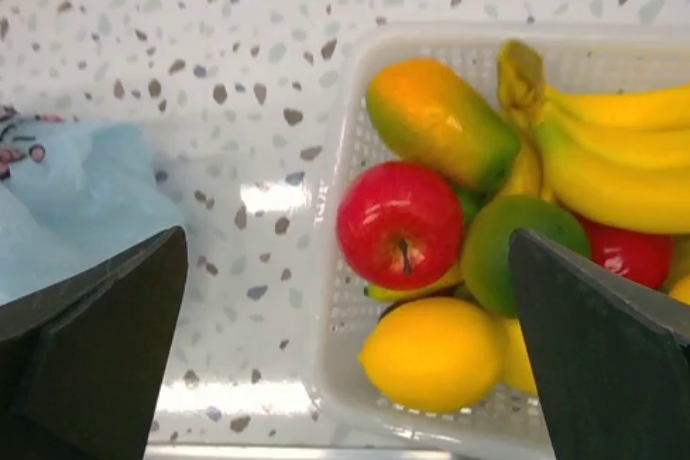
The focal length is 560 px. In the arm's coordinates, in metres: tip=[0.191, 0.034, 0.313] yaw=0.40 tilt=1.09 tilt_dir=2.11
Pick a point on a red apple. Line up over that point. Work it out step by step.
Red apple: pixel (398, 223)
Where the gripper would land: (428, 264)
Gap right in the picture ≈ -0.015 m
Gap up in the picture ≈ 0.023 m
Picture right, in the arm's axes = (cos(yaw), sin(yaw)) = (cos(0.40), sin(0.40)) = (0.921, 0.389)
Picture up, in the arm's axes = (-sin(yaw), cos(yaw)) = (-0.389, 0.921)
Move = gap right × picture right + gap up × picture up = -0.015 × (0.921, 0.389) + 0.023 × (-0.389, 0.921) = (-0.023, 0.015) m
Goal = tip + move = (0.191, 0.034) + (-0.023, 0.015) = (0.168, 0.049) m
Length of the move = √((-0.023)² + 0.015²) = 0.027 m
Lined up already (within 0.02 m)? 0.027 ≥ 0.02, so no
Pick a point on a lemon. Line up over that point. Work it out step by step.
Lemon: pixel (432, 353)
Where the gripper would land: (428, 264)
Gap right in the picture ≈ 0.000 m
Gap up in the picture ≈ -0.051 m
Picture right, in the arm's axes = (cos(yaw), sin(yaw)) = (cos(0.40), sin(0.40)) = (0.921, 0.389)
Picture up, in the arm's axes = (-sin(yaw), cos(yaw)) = (-0.389, 0.921)
Move = gap right × picture right + gap up × picture up = 0.000 × (0.921, 0.389) + (-0.051) × (-0.389, 0.921) = (0.020, -0.047) m
Goal = tip + move = (0.191, 0.034) + (0.020, -0.047) = (0.211, -0.013) m
Length of the move = √(0.020² + (-0.047)²) = 0.051 m
Lined up already (within 0.02 m)? 0.051 ≥ 0.02, so no
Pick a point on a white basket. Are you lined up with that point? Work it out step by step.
White basket: pixel (337, 308)
Where the gripper would land: (428, 264)
Gap right in the picture ≈ -0.066 m
Gap up in the picture ≈ -0.027 m
Picture right, in the arm's axes = (cos(yaw), sin(yaw)) = (cos(0.40), sin(0.40)) = (0.921, 0.389)
Picture up, in the arm's axes = (-sin(yaw), cos(yaw)) = (-0.389, 0.921)
Move = gap right × picture right + gap up × picture up = -0.066 × (0.921, 0.389) + (-0.027) × (-0.389, 0.921) = (-0.050, -0.051) m
Goal = tip + move = (0.191, 0.034) + (-0.050, -0.051) = (0.141, -0.017) m
Length of the move = √((-0.050)² + (-0.051)²) = 0.071 m
Lined up (within 0.02 m)? 0.071 ≥ 0.02, so no
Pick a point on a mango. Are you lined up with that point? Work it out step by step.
Mango: pixel (439, 122)
Where the gripper would land: (428, 264)
Gap right in the picture ≈ 0.008 m
Gap up in the picture ≈ 0.087 m
Picture right, in the arm's axes = (cos(yaw), sin(yaw)) = (cos(0.40), sin(0.40)) = (0.921, 0.389)
Picture up, in the arm's axes = (-sin(yaw), cos(yaw)) = (-0.389, 0.921)
Move = gap right × picture right + gap up × picture up = 0.008 × (0.921, 0.389) + 0.087 × (-0.389, 0.921) = (-0.026, 0.083) m
Goal = tip + move = (0.191, 0.034) + (-0.026, 0.083) = (0.165, 0.117) m
Length of the move = √((-0.026)² + 0.083²) = 0.087 m
Lined up (within 0.02 m)? 0.087 ≥ 0.02, so no
